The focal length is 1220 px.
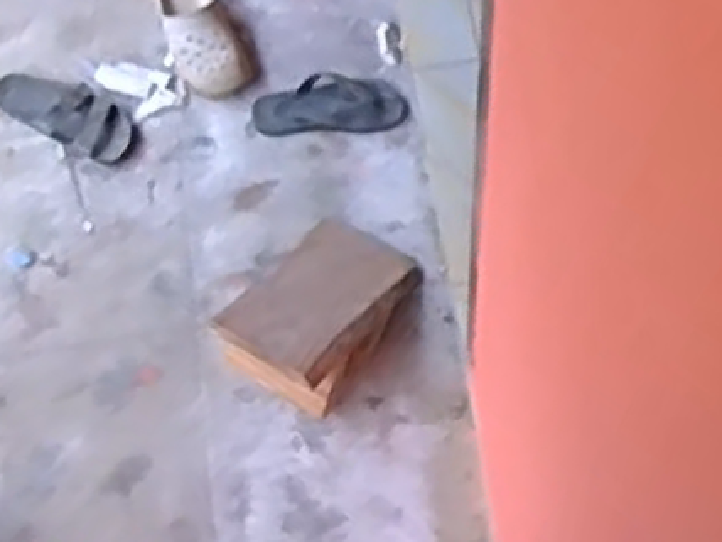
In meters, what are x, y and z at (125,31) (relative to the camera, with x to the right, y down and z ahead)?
(-0.387, -0.394, 2.008)

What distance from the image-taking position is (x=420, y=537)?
1.691 metres

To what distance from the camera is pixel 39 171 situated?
190.1 cm

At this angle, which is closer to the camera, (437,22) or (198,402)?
(198,402)

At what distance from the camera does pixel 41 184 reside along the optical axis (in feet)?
6.187

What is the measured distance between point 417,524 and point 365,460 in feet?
0.375

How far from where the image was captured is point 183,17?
6.401ft

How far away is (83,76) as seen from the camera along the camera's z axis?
6.316 ft

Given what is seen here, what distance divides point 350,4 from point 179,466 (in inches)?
31.37

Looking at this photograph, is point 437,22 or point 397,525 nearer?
point 397,525

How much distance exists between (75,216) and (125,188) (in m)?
0.089

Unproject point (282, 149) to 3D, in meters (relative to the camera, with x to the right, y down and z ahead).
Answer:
(-0.123, -0.191, 1.916)

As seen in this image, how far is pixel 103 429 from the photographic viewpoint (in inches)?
69.47

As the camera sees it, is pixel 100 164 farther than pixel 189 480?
Yes

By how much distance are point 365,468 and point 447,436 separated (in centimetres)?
12.7

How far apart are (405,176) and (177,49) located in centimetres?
42.2

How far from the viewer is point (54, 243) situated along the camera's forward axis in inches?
72.88

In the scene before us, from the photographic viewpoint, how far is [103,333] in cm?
180.6

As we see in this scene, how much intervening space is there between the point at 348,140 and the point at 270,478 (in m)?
0.542

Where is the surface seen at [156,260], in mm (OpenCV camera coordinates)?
(-311, -16, 1864)

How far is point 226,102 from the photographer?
194.2cm
